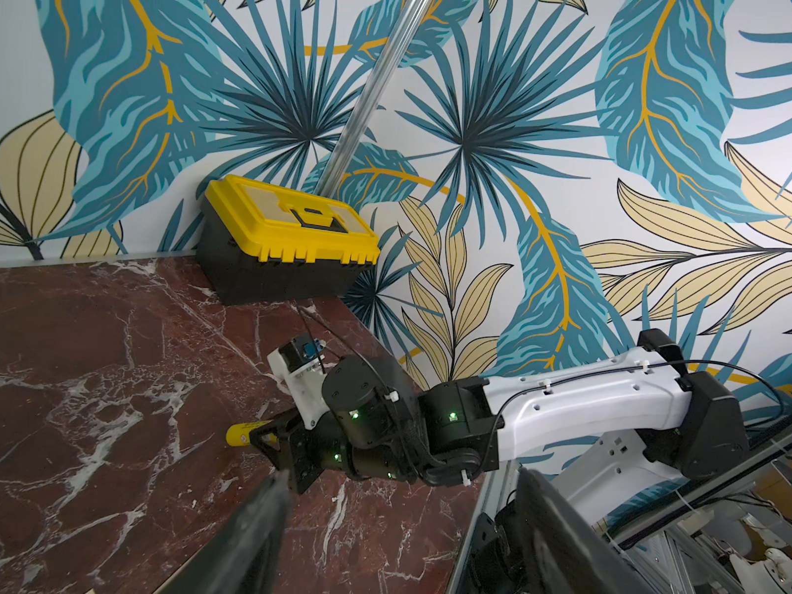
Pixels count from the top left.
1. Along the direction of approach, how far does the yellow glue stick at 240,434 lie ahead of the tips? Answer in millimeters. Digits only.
244
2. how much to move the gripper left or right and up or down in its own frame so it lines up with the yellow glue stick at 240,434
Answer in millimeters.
206 left and 254 down
